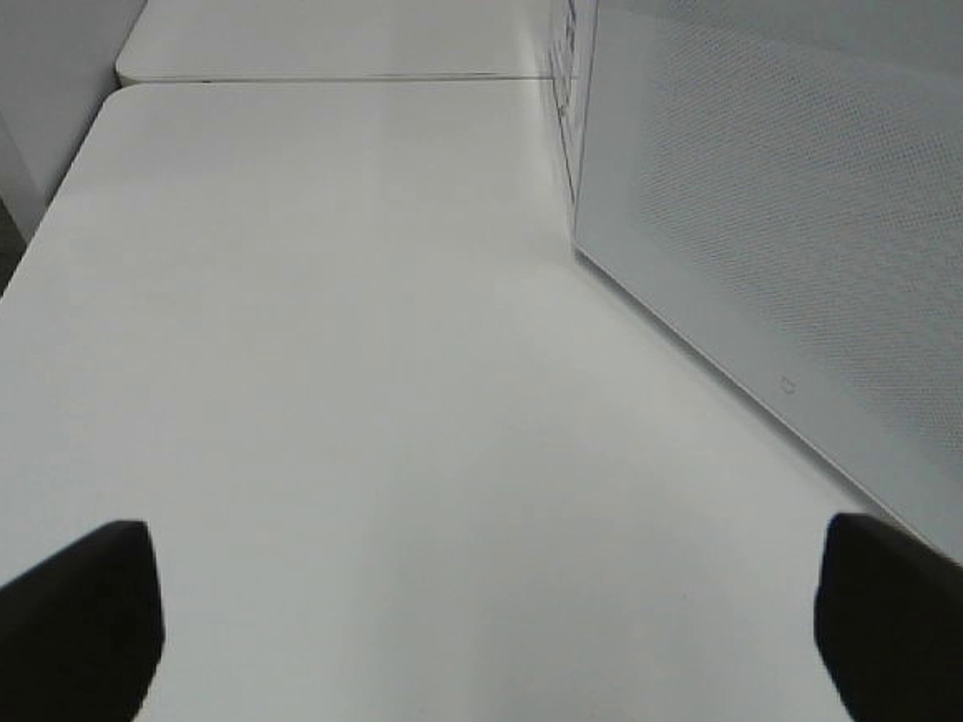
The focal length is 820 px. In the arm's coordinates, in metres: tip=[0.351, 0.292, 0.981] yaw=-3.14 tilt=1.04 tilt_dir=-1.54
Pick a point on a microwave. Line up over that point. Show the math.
Microwave: pixel (796, 170)
Where the gripper would land: below the picture
Gap right in the picture ~ 0.131 m
Gap up in the picture ~ 0.240 m
Picture right, in the arm's axes = (cos(yaw), sin(yaw)) = (cos(-3.14), sin(-3.14)) = (-1.000, -0.002)
Picture up, in the arm's axes = (-sin(yaw), cos(yaw)) = (0.002, -1.000)
Move = gap right * picture right + gap up * picture up = 0.131 * (-1.000, -0.002) + 0.240 * (0.002, -1.000) = (-0.131, -0.240) m
New position = tip + move = (0.351, 0.292) + (-0.131, -0.240) = (0.220, 0.052) m
Distance to move = sqrt((-0.131)**2 + (-0.240)**2) = 0.273 m
Lined up before moving (within 0.02 m)? 0.273 >= 0.02, so no
